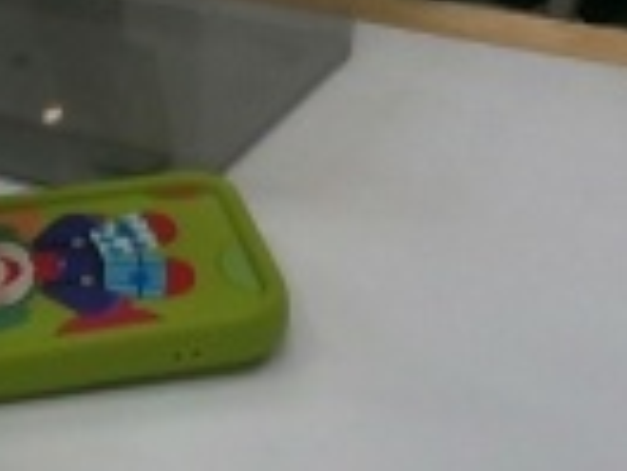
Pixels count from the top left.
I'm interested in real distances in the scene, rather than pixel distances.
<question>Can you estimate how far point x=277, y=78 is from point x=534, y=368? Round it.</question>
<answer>0.15 meters.</answer>
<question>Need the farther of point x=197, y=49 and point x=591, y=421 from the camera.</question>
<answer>Point x=197, y=49.</answer>
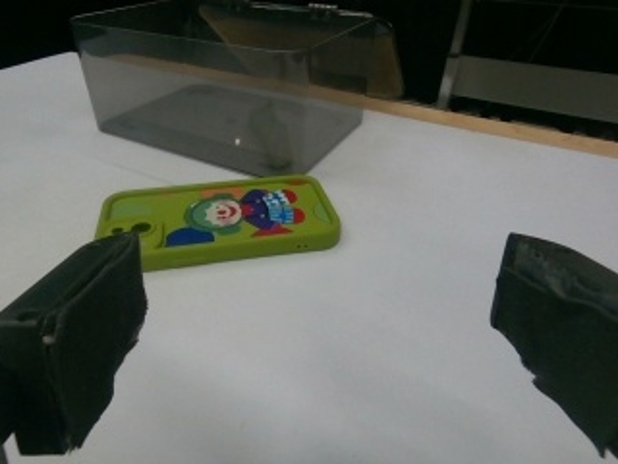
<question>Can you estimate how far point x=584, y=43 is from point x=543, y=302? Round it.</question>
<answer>1.84 meters.</answer>
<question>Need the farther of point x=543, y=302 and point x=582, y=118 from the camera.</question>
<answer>Point x=582, y=118.</answer>
